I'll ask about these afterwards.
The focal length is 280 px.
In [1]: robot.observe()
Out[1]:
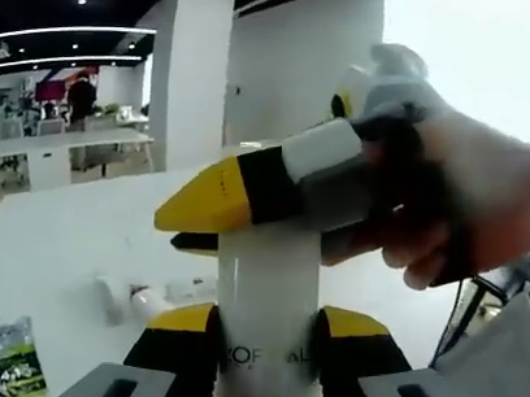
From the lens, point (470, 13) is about 139 cm away.
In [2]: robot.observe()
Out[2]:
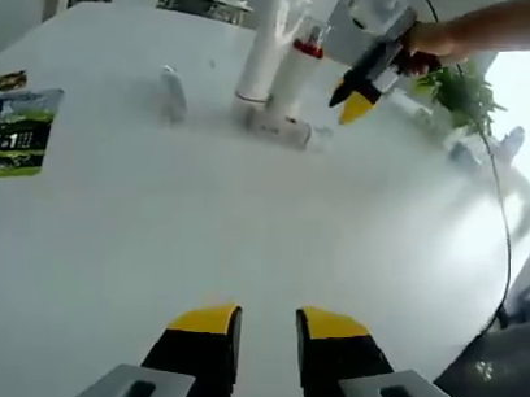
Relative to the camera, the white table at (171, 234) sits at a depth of 20 cm.
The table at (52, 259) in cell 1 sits 46 cm from the camera.
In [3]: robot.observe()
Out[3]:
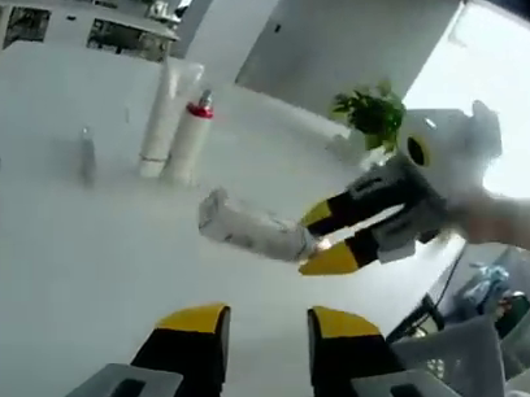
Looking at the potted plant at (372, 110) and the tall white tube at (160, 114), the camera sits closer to the tall white tube.
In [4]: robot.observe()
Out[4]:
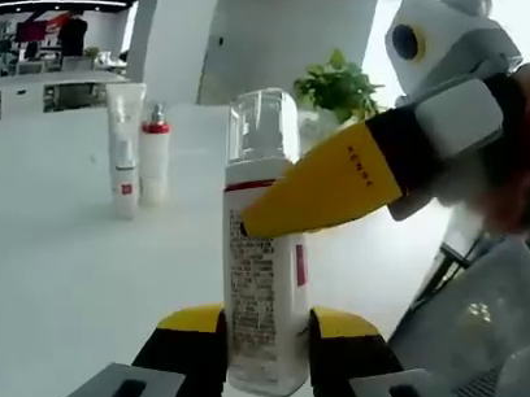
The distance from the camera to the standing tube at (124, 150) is 32 cm.
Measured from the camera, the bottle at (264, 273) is 9 cm away.
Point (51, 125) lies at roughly 67 cm from the camera.
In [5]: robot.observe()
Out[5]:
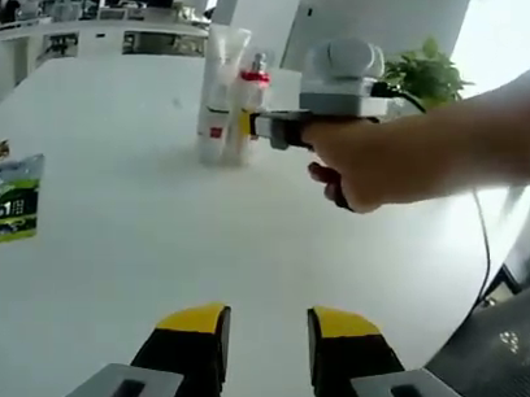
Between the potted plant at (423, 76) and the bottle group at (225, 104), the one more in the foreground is the bottle group.
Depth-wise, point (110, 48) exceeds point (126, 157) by 141 cm.
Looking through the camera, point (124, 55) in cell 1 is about 472 cm away.
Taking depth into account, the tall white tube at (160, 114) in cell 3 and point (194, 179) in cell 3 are 15 cm apart.
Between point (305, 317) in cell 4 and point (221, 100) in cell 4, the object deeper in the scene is point (221, 100) in cell 4.
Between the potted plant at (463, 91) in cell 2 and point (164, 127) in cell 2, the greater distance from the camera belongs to the potted plant at (463, 91) in cell 2.
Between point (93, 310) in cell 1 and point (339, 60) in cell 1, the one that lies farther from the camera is point (339, 60) in cell 1.
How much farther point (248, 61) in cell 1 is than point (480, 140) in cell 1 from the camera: 315 cm.
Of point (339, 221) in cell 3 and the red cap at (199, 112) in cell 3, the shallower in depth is point (339, 221) in cell 3.
